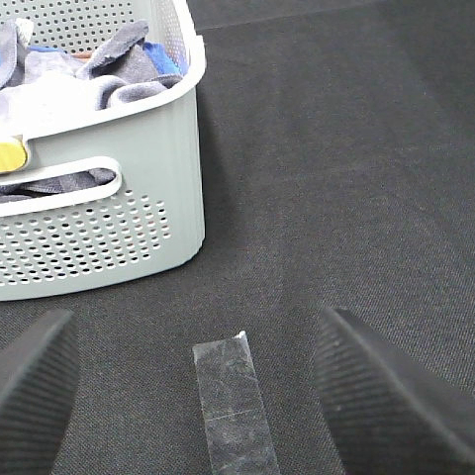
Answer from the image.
### What lateral offset do the fingertips have to make up to be aligned with the towel seen at column 59, row 99?
left by 4.4 in

### In the wrist cam, what up/down offset separates the end effector's pointing axis from the towel seen at column 59, row 99?
up by 0.6 in

### If the end effector travels 30 in straight along where it's pointed, does it stop short of the towel seen at column 59, row 99? Write 1 for yes and 0 for no.
0

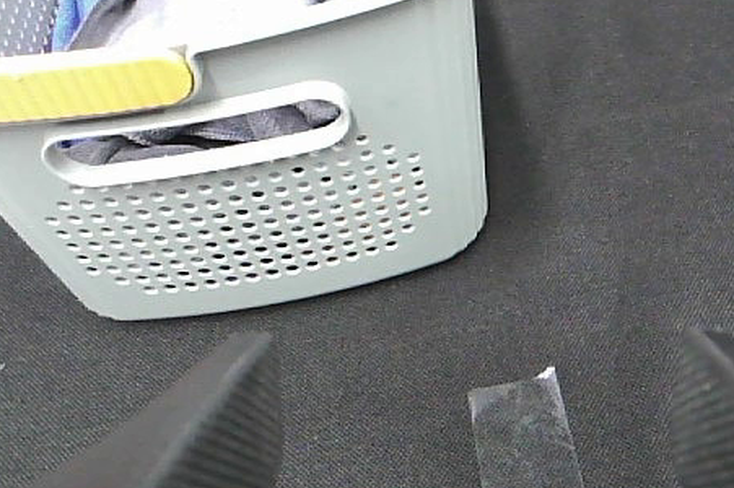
### What lateral offset do the fingertips have to make up to be aligned with the basket seen at column 283, row 231?
left by 3.4 in

### If the end effector travels 6 in straight along where it's pointed, does it stop short of the basket seen at column 283, row 231? Write 1 for yes and 0 for no.
1

